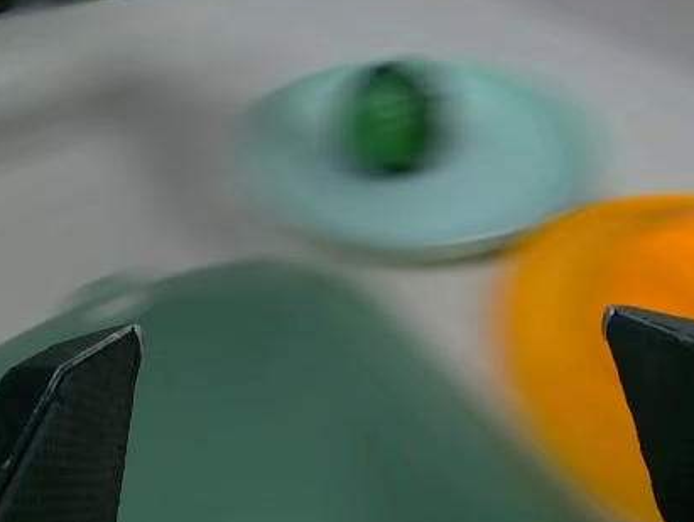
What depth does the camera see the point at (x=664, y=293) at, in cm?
Estimated at 30.2 centimeters.
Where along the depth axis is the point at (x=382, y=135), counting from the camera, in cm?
35.3 centimeters, roughly.
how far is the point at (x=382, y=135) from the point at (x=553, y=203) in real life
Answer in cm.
~9.3 centimeters
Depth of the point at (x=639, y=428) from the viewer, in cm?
About 9.4 centimeters.
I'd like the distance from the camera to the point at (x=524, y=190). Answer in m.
The depth is 0.360 meters.
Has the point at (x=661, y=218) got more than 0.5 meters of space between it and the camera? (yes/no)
No
